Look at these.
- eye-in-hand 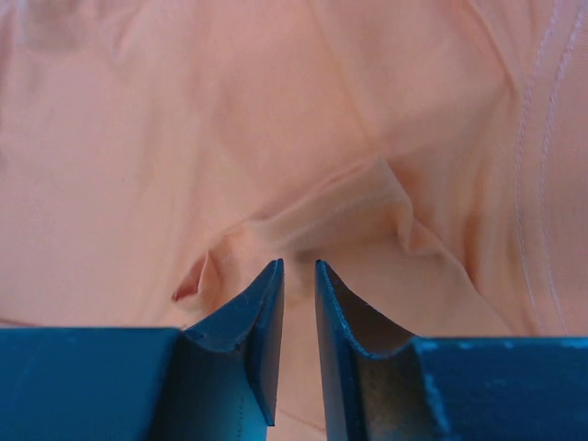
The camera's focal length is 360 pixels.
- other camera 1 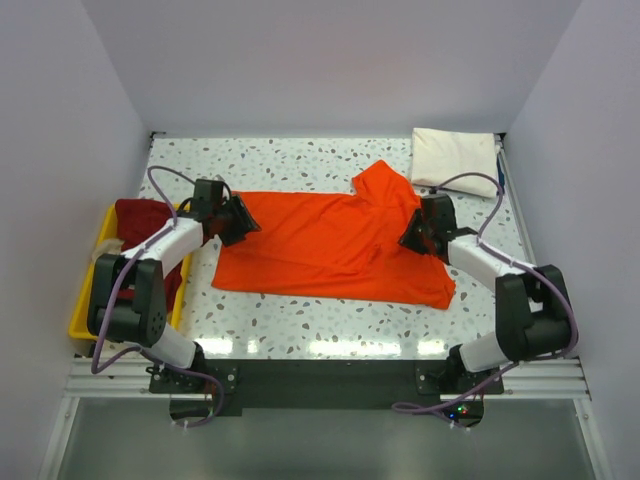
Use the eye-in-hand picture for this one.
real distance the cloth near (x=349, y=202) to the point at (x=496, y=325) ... 9.0 cm.
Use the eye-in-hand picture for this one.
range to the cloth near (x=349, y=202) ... 15.1 cm.
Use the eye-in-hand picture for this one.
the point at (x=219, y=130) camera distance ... 18.8 cm.
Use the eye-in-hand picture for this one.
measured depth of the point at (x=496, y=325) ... 16.5 cm.
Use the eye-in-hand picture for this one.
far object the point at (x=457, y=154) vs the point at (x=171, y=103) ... The point at (x=171, y=103).
